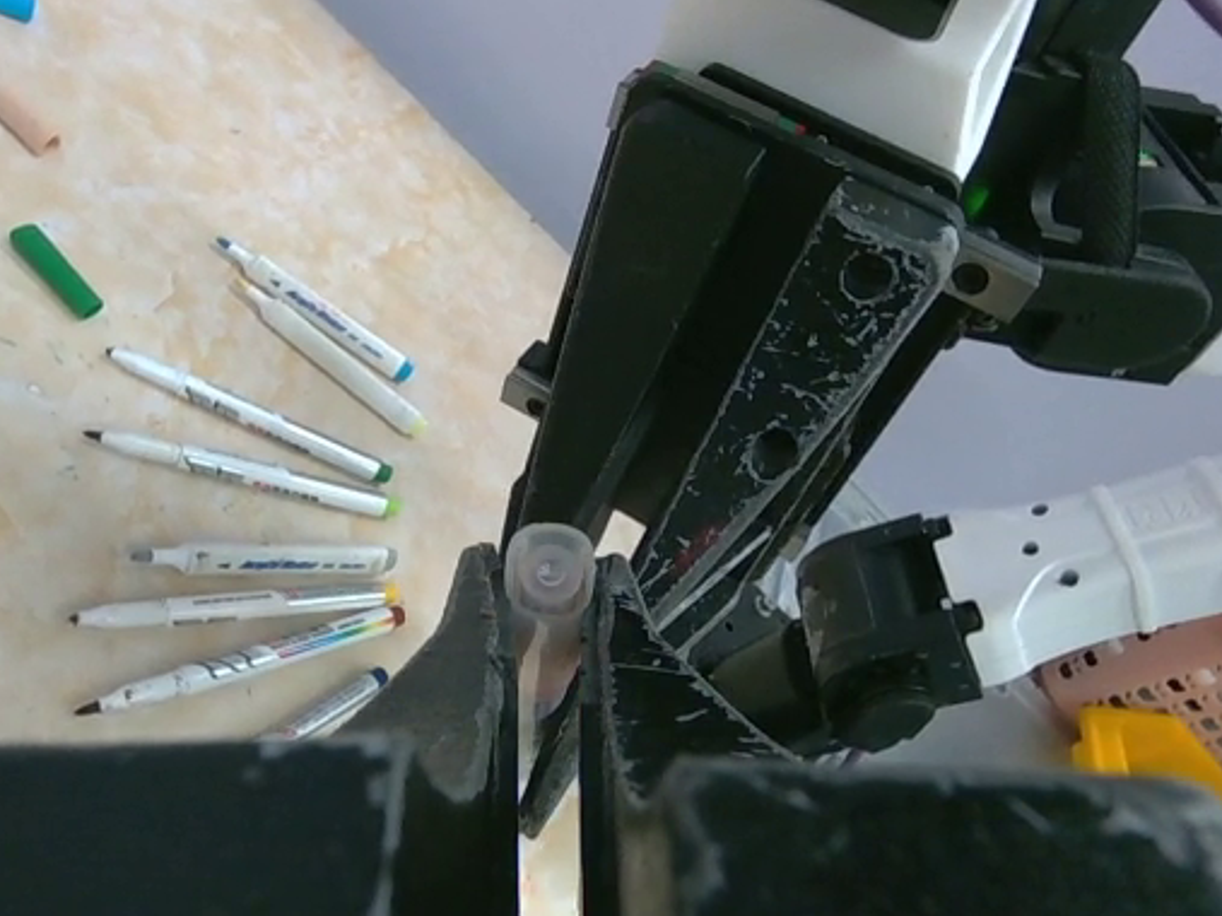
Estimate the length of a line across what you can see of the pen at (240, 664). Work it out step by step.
True span ≈ 13.2 cm
Endpoints: (76, 713), (404, 616)
Span in pixels = √((404 − 76)² + (713 − 616)²) = 342 px
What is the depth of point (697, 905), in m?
0.032
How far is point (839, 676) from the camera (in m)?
0.409
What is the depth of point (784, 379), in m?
0.156
